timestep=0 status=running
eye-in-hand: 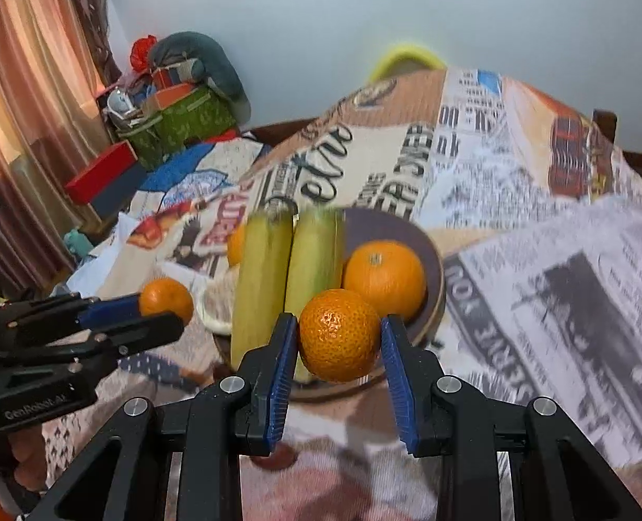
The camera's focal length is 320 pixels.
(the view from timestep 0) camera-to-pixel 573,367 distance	0.159 meters
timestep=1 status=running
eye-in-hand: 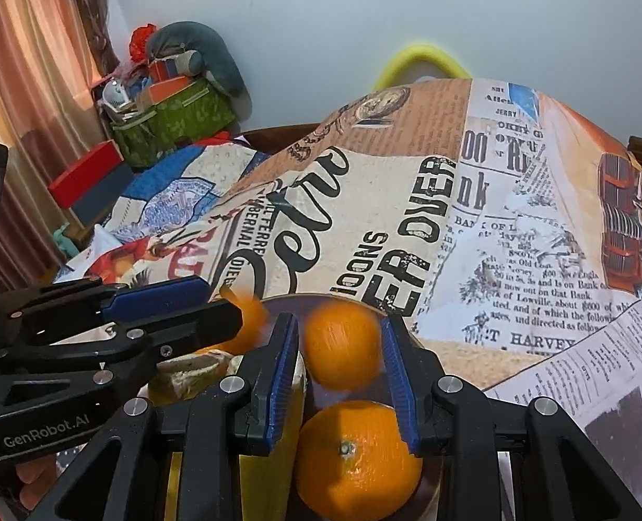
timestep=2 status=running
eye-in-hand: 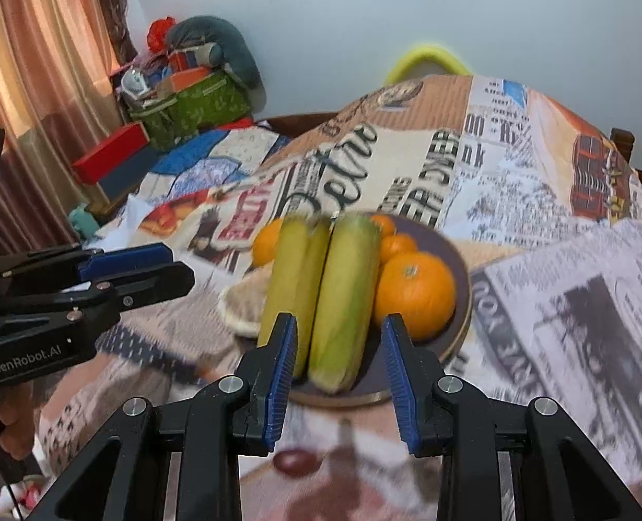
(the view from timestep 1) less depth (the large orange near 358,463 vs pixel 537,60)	the large orange near 358,463
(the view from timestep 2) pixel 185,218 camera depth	0.437 meters
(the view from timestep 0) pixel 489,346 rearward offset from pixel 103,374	0.074 meters
